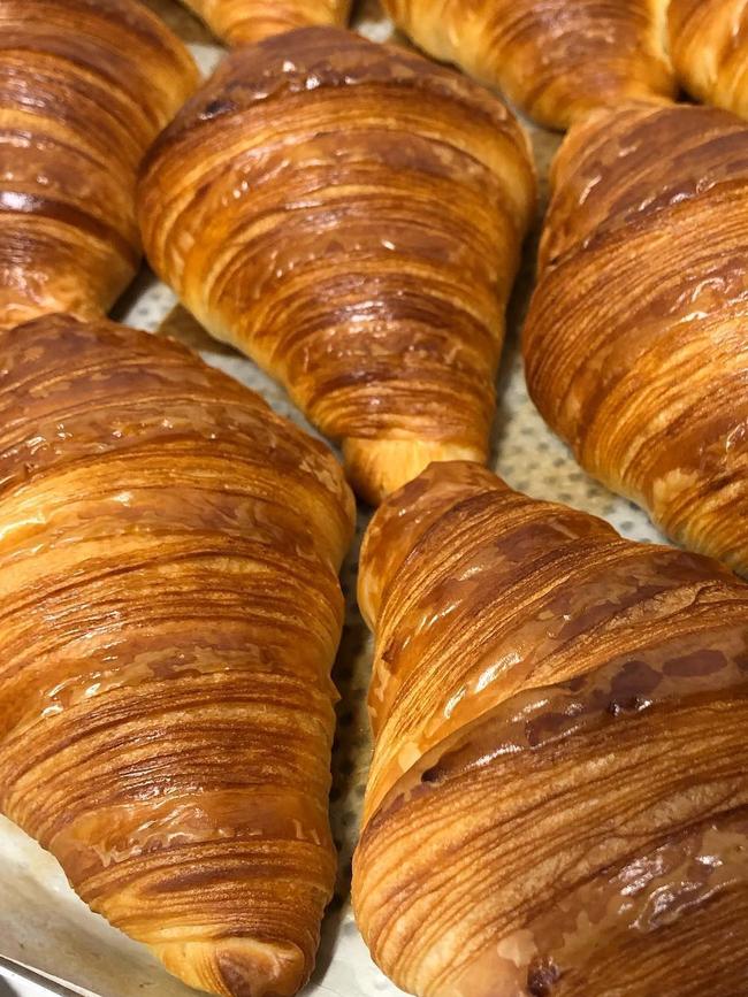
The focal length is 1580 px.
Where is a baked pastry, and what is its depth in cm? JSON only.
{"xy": [350, 238], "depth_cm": 35.6}
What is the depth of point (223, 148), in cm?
36.5
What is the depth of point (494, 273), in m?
0.37
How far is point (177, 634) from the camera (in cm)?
31.2
